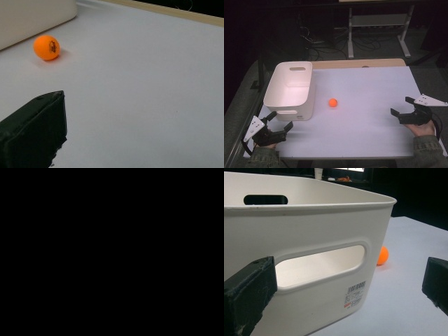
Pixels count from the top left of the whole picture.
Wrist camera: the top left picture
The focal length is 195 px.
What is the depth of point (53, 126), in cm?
6.9
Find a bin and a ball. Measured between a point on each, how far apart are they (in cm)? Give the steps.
Bin: at (10, 11), depth ≈ 34.3 cm
Ball: at (46, 47), depth ≈ 30.7 cm
Difference across the image ≈ 11.0 cm
Depth difference = 34.3 - 30.7 = 3.6 cm
Distance = √(difference across the image² + depth difference²) = √(11.0² + 3.6²) = 11.6 cm
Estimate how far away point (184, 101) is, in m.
0.24
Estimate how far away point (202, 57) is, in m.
0.31
